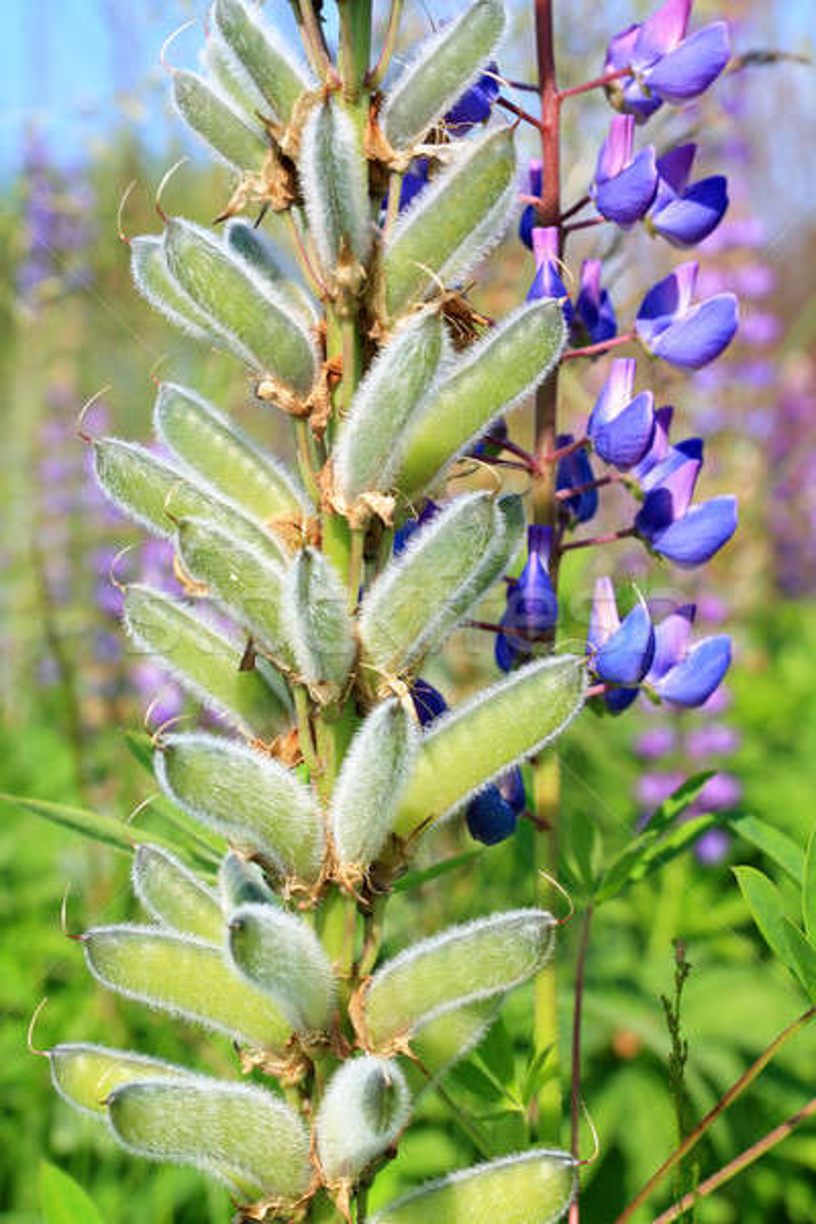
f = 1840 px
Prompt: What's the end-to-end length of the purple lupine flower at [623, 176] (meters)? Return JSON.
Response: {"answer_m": 0.018}

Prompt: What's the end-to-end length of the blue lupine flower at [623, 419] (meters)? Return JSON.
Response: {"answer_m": 0.018}

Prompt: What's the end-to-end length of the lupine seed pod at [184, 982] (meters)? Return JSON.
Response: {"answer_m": 0.029}

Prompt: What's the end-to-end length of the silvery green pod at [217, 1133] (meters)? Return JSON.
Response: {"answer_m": 0.025}

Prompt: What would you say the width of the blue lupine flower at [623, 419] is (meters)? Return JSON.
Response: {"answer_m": 0.010}

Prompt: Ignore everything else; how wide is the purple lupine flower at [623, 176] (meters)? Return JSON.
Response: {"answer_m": 0.010}

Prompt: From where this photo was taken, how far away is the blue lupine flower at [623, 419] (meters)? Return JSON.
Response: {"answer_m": 0.292}

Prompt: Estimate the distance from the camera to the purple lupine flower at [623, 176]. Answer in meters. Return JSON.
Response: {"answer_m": 0.292}

